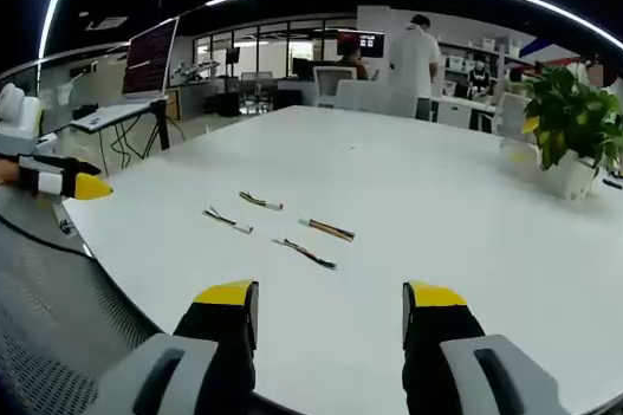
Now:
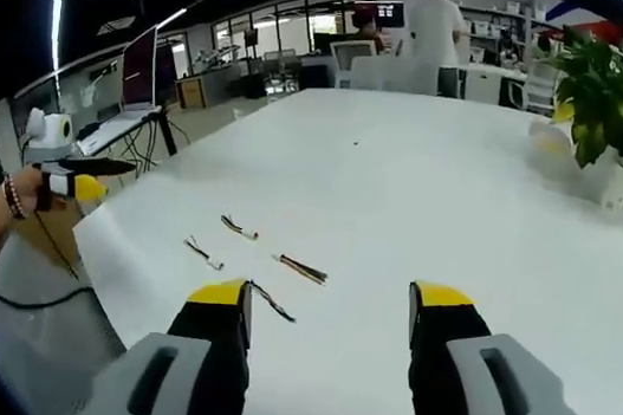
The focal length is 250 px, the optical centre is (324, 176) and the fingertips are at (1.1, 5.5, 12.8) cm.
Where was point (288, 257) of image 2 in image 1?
[317, 222]
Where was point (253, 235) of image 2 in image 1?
[278, 206]
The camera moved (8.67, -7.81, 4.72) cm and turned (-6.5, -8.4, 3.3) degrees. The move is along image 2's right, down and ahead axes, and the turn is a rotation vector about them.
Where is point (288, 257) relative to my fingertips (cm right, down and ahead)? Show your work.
In image 1: (317, 222)
Lens distortion: small
Without the rotation = (317, 222) rotated by (6.5, 8.4, -3.3) degrees = (355, 193)
Parallax in x = 355 - 288 = 67 px
Pixels from centre = 355 - 324 = 31 px
Depth = (focal length * move right - pixels from centre * move ahead) / parallax = (250 * 8.67 - 31 * 4.72) / 67 = (2167.5 - 146.32) / 67 = 2021.18 / 67 = 30.2 cm
Right of the camera ~ -4.5 cm
Down from the camera ~ 10.3 cm
From the fingertips = (right, down, depth) - fingertips = (-4.5, 10.3, 30.2) - (1.1, 5.5, 12.8) = (-5.6, 4.8, 17.4) cm
Between the fingers? no
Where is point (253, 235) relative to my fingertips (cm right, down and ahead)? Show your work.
In image 1: (278, 206)
Lens distortion: small
Without the rotation = (278, 206) rotated by (6.5, 8.4, -3.3) degrees = (316, 179)
Parallax in x = 316 - 253 = 63 px
Pixels from centre = 316 - 324 = -8 px
Depth = (focal length * move right - pixels from centre * move ahead) / parallax = (250 * 8.67 - (-8) * 4.72) / 63 = (2167.5 - (-37.76)) / 63 = 2205.26 / 63 = 35.0 cm
Right of the camera ~ -10.4 cm
Down from the camera ~ 8.8 cm
From the fingertips = (right, down, depth) - fingertips = (-10.4, 8.8, 35.0) - (1.1, 5.5, 12.8) = (-11.5, 3.3, 22.2) cm
Between the fingers? no
